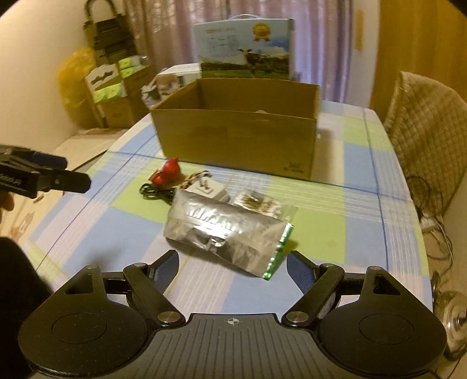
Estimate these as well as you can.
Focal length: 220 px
Taking its longest dimension, the silver foil bag measures about 18 cm.
A gripper closing on the silver foil bag needs an opening of about 7 cm.
Looking at the cardboard box at [237, 123] and the silver foil bag, the one further back is the cardboard box.
